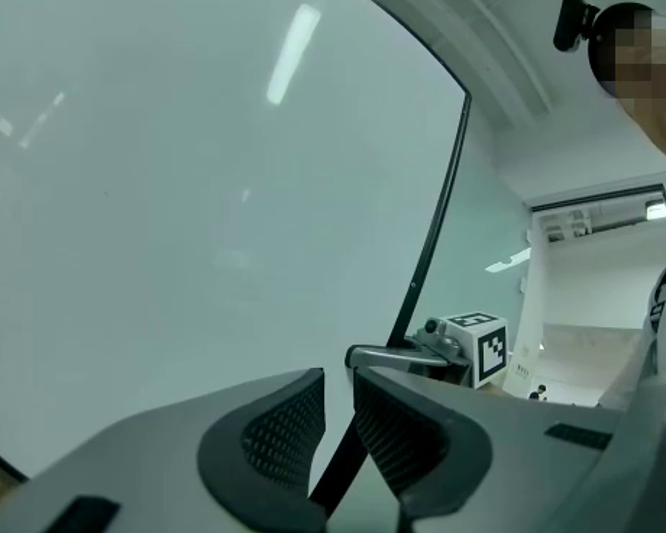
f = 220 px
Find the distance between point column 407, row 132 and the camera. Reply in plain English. The depth at point column 407, row 132 is 24.5 cm.
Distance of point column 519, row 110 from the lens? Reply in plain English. From the lens, point column 519, row 110 is about 122.2 cm away.
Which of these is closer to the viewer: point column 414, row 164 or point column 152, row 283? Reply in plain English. Between point column 414, row 164 and point column 152, row 283, the one more in the foreground is point column 152, row 283.
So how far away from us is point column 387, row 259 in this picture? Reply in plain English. Seen from the camera, point column 387, row 259 lies at a depth of 22.2 cm.
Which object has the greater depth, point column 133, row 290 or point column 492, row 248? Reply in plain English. Between point column 133, row 290 and point column 492, row 248, the one lying at greater depth is point column 492, row 248.
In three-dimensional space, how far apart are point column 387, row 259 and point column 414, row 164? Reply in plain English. The distance from point column 387, row 259 to point column 414, row 164 is 13.1 cm.
